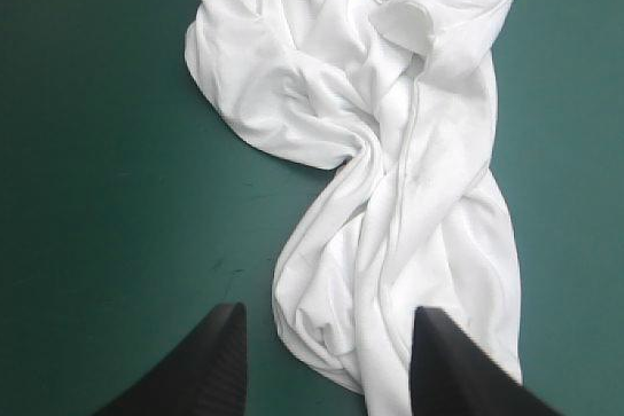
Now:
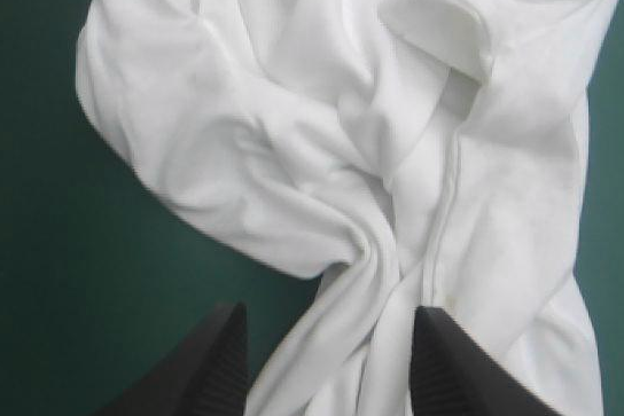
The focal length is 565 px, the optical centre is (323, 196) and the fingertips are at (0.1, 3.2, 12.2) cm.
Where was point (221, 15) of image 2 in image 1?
[275, 18]
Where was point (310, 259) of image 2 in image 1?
[328, 156]
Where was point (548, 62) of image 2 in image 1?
[466, 38]
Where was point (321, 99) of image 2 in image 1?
[335, 65]
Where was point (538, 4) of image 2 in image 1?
[459, 8]
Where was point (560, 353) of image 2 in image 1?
[487, 219]
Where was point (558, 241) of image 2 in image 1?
[479, 148]
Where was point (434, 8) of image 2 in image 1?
[400, 9]
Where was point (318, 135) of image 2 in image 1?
[333, 81]
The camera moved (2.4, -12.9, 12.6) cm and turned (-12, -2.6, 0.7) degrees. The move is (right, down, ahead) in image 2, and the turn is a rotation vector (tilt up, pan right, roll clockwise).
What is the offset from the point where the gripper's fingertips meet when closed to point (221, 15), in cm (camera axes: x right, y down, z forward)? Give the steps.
Match in image 1: (275, 18)
Lens distortion: small
Without the rotation = (275, 18) rotated by (12, 2.6, -0.7) degrees = (294, -122)
Parallax in y = -122 - 15 = -137 px
Pixels from centre = -122 - 196 = -318 px
Depth = (focal length · move down - pixels from centre · move ahead) / parallax = (565 · (-12.9) - (-318) · 12.6) / (-137) = (-7288.5 - (-4006.8)) / (-137) = -3281.7 / (-137) = 24.0 cm
Right of the camera = (x - centre x) · depth / focal length = (221 - 323) · 24.0 / 565 = -4.3 cm
Down from the camera = (y - centre y) · depth / focal length = (15 - 196) · 24.0 / 565 = -7.7 cm
Offset = (right, down, depth) - fingertips = (-4.3, -7.7, 24.0) - (0.1, 3.2, 12.2) = (-4.4, -10.9, 11.8) cm
Between the fingers? no
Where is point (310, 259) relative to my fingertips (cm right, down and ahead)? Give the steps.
Match in image 1: (328, 156)
Lens distortion: small
Without the rotation = (328, 156) rotated by (12, 2.6, -0.7) degrees = (353, 33)
Parallax in y = 33 - 259 = -226 px
Pixels from centre = 33 - 196 = -163 px
Depth = (focal length · move down - pixels from centre · move ahead) / parallax = (565 · (-12.9) - (-163) · 12.6) / (-226) = (-7288.5 - (-2053.8)) / (-226) = -5234.7 / (-226) = 23.2 cm
Right of the camera = (x - centre x) · depth / focal length = (310 - 323) · 23.2 / 565 = -0.5 cm
Down from the camera = (y - centre y) · depth / focal length = (259 - 196) · 23.2 / 565 = 2.6 cm
Offset = (right, down, depth) - fingertips = (-0.5, 2.6, 23.2) - (0.1, 3.2, 12.2) = (-0.6, -0.6, 11.0) cm
Between the fingers? no
